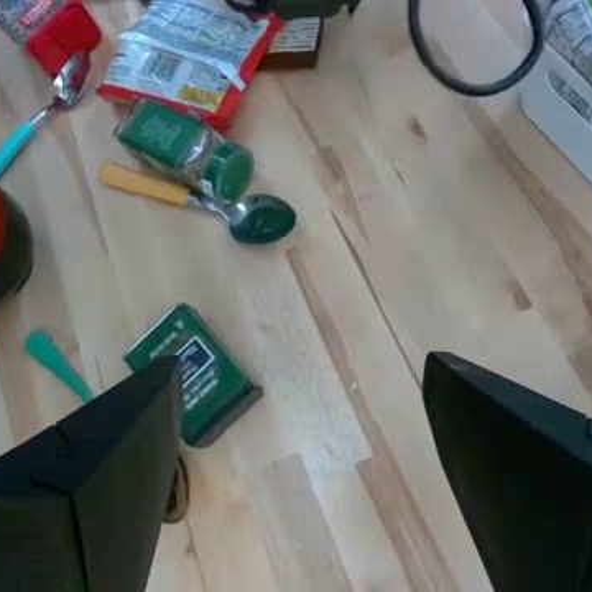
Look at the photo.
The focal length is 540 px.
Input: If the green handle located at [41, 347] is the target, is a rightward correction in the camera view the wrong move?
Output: yes
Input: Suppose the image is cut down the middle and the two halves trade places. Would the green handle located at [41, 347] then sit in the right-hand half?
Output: yes
